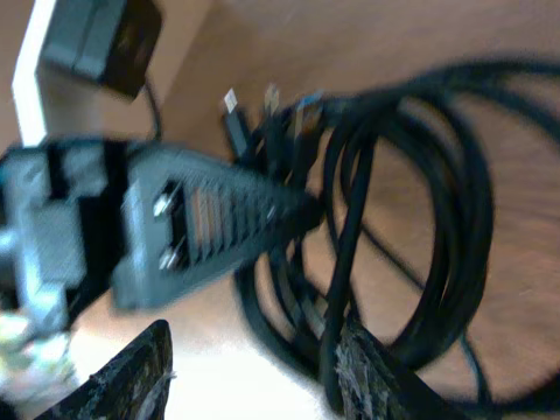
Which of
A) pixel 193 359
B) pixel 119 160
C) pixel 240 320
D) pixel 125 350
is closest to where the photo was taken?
pixel 125 350

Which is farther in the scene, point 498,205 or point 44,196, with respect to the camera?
point 498,205

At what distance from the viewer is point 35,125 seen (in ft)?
0.428

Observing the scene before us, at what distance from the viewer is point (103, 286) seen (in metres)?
0.131

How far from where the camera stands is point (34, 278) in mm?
112

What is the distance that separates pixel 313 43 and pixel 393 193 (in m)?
0.260

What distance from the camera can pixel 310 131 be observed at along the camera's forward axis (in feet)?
0.508

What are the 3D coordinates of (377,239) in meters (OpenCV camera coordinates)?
(0.072, 0.022, 0.288)

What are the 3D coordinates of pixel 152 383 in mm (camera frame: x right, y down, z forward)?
(-26, 36, 76)

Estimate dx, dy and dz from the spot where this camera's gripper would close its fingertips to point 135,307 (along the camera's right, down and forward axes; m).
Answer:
(-0.048, 0.002, 0.044)

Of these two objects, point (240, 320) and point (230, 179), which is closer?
point (230, 179)

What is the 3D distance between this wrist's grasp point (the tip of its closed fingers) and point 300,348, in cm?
6.6

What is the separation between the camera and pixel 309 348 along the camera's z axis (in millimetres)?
153

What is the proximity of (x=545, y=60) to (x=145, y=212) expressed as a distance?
0.873 feet

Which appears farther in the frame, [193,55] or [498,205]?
[193,55]

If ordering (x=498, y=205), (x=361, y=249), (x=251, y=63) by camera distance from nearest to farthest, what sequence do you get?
(x=498, y=205) < (x=361, y=249) < (x=251, y=63)

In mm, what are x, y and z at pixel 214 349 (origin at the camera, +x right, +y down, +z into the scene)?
(-67, 140, 377)

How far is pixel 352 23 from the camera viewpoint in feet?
1.389

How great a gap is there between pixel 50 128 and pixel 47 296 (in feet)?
0.202

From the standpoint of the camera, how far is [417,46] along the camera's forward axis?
1.113 ft

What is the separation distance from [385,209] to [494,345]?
0.118 meters

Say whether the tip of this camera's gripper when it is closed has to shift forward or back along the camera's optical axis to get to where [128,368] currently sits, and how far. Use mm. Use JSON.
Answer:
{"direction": "back", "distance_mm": 29}

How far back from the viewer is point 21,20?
653 mm

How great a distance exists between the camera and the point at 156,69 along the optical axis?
81.5cm

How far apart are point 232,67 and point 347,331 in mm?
607

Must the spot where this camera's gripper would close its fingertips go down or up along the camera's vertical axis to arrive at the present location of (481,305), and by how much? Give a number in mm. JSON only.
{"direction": "down", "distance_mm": 20}

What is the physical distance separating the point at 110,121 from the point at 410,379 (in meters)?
0.834
